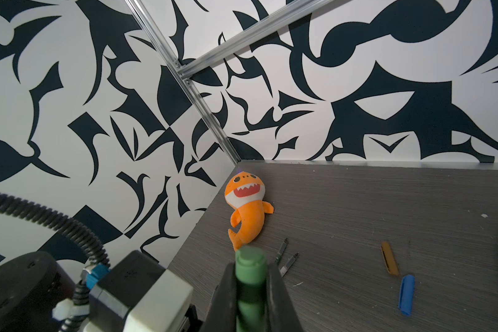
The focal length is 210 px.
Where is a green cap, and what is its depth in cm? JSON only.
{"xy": [250, 261], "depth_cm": 8.0}
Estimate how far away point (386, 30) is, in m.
0.395
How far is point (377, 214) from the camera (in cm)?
46.2
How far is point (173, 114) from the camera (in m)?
0.761
